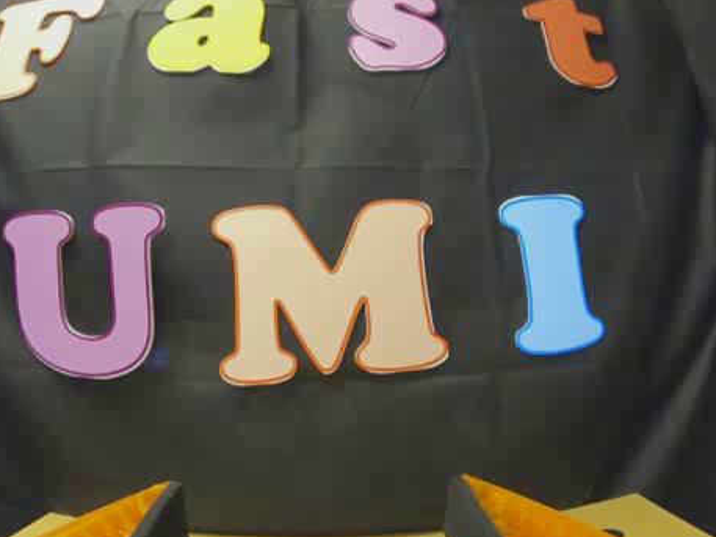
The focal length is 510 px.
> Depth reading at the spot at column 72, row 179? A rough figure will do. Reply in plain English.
The spot at column 72, row 179 sits about 71 centimetres away.
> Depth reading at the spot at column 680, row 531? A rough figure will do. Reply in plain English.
The spot at column 680, row 531 sits about 53 centimetres away.
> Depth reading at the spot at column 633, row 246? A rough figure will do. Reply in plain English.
The spot at column 633, row 246 sits about 81 centimetres away.
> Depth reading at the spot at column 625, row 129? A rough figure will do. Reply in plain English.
The spot at column 625, row 129 sits about 84 centimetres away.
